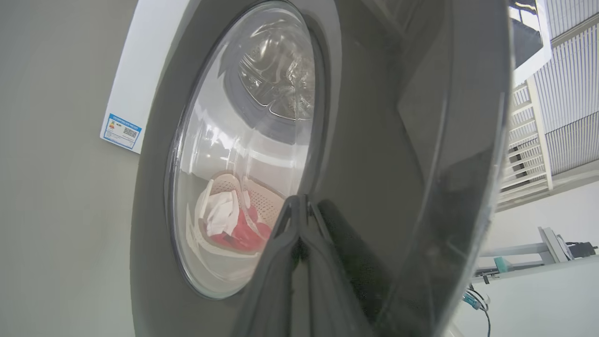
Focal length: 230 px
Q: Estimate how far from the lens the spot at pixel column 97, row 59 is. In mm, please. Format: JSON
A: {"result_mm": 631}
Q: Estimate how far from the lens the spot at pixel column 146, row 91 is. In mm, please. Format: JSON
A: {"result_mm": 480}
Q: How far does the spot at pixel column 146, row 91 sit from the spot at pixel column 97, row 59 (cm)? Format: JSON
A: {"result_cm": 34.0}
